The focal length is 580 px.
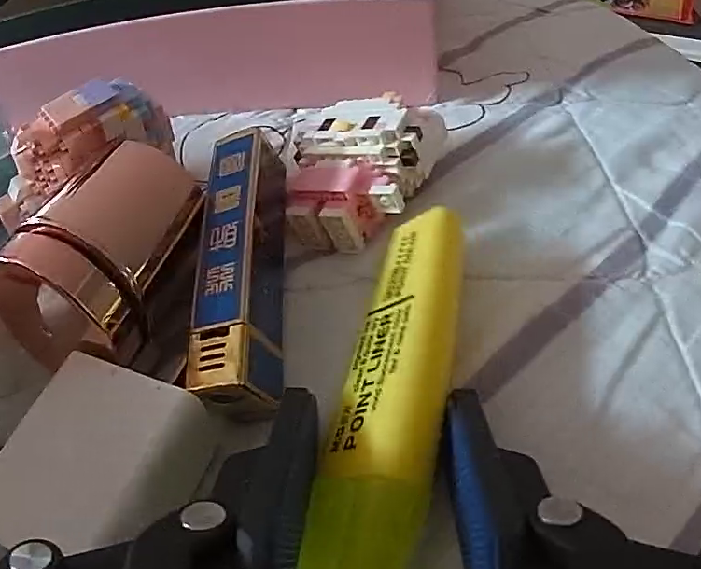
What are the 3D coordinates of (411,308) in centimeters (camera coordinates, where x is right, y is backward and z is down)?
(1.3, -12.3, 0.5)

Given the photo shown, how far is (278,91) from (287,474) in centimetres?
16.5

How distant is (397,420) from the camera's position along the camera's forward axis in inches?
4.11

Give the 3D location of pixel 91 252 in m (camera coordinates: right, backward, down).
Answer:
(-0.058, -0.121, -0.007)

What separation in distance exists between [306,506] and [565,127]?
160 millimetres

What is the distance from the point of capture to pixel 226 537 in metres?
0.07

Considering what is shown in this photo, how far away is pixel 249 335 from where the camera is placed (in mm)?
123

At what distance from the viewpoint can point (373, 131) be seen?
157 millimetres

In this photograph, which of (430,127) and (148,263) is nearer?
(148,263)

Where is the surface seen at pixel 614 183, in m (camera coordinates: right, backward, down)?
(0.085, -0.170, -0.032)

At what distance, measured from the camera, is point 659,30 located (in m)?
0.97

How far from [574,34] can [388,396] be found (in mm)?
226

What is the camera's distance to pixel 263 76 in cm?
21.1

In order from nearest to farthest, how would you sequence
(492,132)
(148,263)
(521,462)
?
(521,462) < (148,263) < (492,132)

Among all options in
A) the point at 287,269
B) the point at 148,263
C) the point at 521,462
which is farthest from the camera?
the point at 287,269

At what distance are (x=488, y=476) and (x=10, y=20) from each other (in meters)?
0.25

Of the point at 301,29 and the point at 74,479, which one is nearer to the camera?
the point at 74,479

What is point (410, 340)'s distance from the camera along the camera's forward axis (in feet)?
0.38

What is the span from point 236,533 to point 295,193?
0.337 ft

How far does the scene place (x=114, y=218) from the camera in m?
0.13

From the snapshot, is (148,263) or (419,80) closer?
(148,263)

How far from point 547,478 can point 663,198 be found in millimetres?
104

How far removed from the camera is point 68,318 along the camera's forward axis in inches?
4.84
